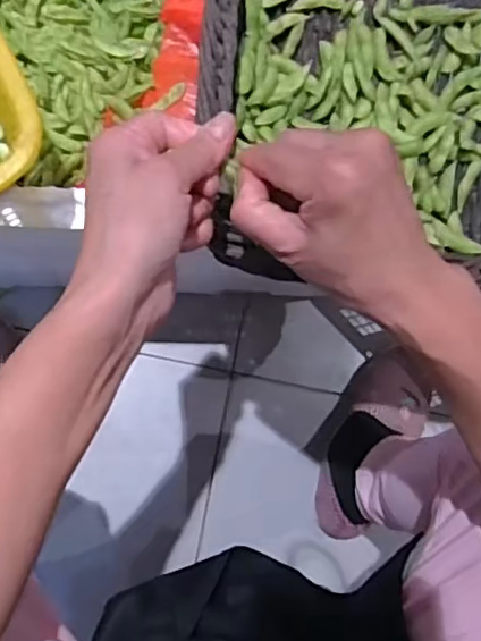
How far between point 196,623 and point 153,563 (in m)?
0.319

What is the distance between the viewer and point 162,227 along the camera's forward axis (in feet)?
1.026

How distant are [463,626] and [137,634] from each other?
215 mm

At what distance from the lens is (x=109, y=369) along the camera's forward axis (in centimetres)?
32.4

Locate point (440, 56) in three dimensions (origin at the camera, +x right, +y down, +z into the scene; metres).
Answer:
(0.156, -0.206, 0.551)

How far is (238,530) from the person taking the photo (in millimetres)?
800

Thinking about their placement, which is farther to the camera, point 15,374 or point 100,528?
point 100,528

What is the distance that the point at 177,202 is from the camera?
12.60 inches

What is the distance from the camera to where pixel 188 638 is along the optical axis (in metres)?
0.453

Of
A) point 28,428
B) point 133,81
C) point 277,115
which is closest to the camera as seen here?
point 28,428

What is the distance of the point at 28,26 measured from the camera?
738mm

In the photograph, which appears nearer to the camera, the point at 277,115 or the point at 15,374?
the point at 15,374

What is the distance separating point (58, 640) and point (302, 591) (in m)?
0.233

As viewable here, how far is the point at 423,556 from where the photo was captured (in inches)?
18.22

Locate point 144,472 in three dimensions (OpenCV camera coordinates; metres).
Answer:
(-0.117, 0.185, 0.798)

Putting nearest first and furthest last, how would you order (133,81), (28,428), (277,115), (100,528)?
(28,428), (277,115), (133,81), (100,528)

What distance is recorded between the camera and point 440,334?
339 mm

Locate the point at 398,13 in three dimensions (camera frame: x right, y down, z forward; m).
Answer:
(0.123, -0.241, 0.551)

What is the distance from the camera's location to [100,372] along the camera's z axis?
0.320 meters

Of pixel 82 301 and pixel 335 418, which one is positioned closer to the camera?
pixel 82 301

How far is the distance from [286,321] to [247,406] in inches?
4.65

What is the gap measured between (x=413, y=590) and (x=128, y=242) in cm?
31.4

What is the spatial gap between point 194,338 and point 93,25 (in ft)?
1.209
